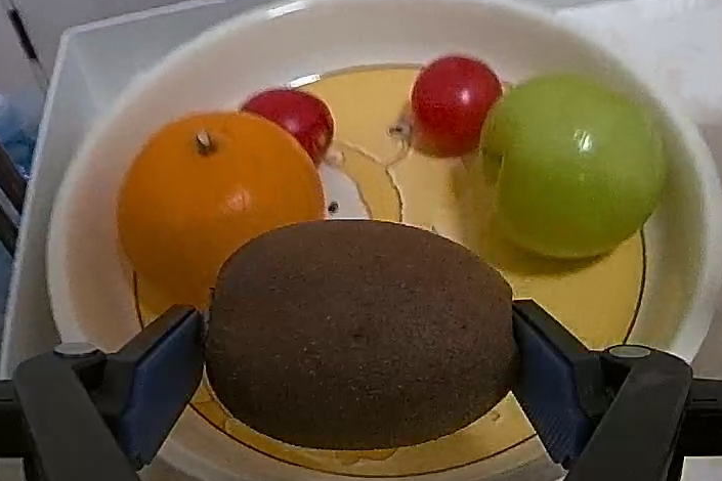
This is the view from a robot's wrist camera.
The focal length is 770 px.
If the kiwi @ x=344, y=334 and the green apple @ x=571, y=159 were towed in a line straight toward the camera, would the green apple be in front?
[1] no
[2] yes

1

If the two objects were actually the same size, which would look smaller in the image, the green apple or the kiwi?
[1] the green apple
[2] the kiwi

1

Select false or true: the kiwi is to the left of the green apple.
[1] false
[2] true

2

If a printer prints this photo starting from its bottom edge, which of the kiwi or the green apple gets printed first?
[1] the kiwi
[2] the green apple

1

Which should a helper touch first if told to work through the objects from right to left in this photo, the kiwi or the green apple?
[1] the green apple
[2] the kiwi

1

